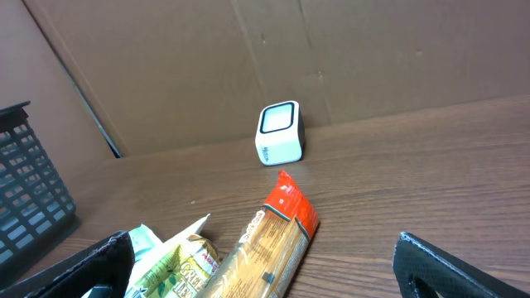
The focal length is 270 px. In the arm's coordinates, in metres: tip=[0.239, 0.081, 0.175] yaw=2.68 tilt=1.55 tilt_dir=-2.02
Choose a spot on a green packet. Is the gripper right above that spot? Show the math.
Green packet: at (171, 272)
Where the gripper would land: below the picture
Offset right in the picture ≈ -0.164 m
Offset up in the picture ≈ 0.145 m
Picture right, in the arm's axes = (cos(yaw), sin(yaw)) = (cos(2.68), sin(2.68)) = (-0.895, 0.445)
Picture up, in the arm's axes = (-sin(yaw), cos(yaw)) = (-0.445, -0.895)
Move = offset right × picture right + offset up × picture up = -0.164 × (-0.895, 0.445) + 0.145 × (-0.445, -0.895) = (0.082, -0.203) m
New position = tip + move = (0.239, 0.081) + (0.082, -0.203) = (0.321, -0.122) m
Length of the move = √(0.082² + (-0.203)²) = 0.219 m
Lined up (within 0.02 m)? 0.219 ≥ 0.02, so no
